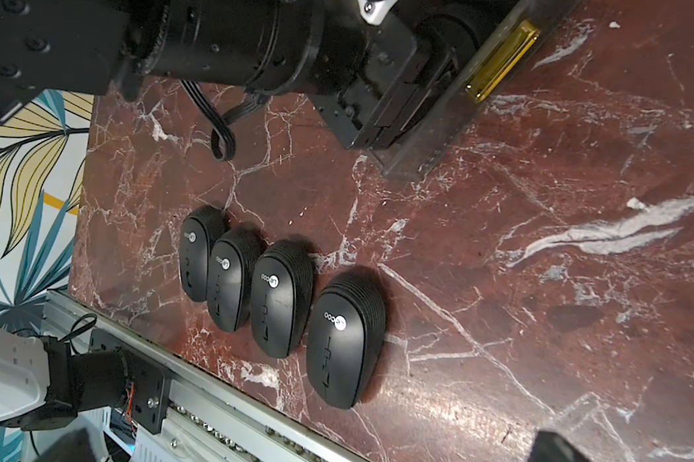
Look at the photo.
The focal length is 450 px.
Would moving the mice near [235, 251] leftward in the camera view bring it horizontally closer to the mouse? No
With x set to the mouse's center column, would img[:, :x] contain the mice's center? Yes
